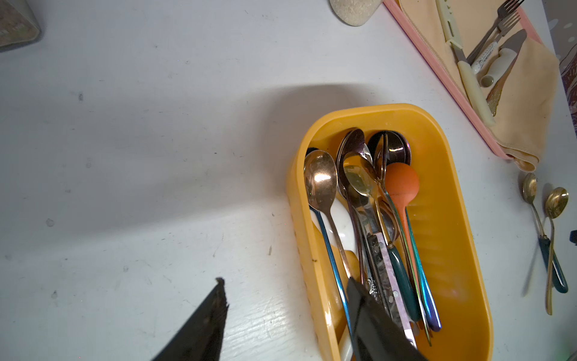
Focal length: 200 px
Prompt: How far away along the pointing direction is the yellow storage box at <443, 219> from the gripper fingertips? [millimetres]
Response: 104

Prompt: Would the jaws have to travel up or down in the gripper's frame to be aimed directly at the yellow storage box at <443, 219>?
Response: down

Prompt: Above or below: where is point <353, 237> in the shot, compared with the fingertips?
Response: above

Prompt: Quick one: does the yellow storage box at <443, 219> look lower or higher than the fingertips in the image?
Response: higher

